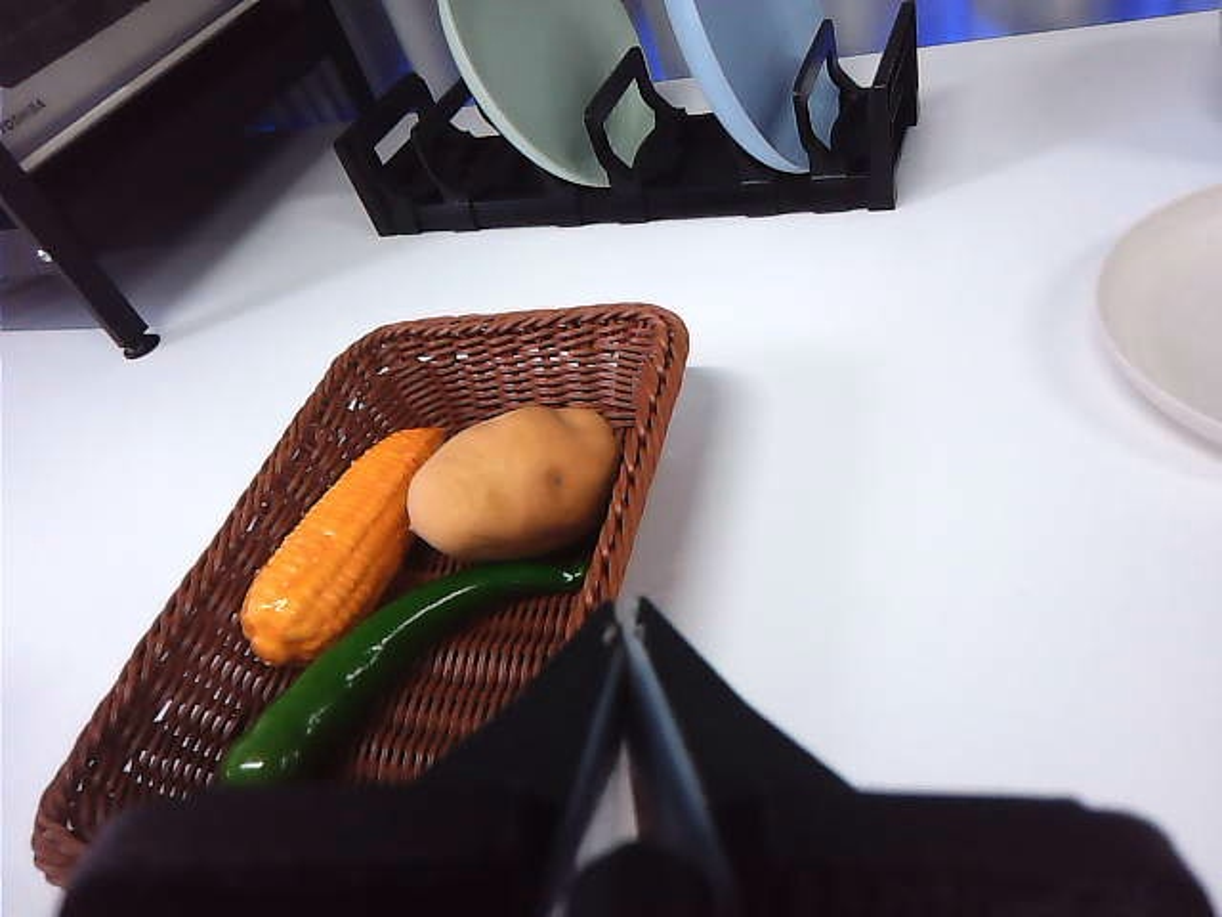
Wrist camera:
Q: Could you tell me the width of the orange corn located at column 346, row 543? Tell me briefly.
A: Around 48 mm across.
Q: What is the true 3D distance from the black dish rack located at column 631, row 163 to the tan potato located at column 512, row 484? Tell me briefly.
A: I get 364 mm.
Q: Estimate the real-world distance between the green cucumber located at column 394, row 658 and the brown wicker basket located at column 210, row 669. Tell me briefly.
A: It's about 82 mm.
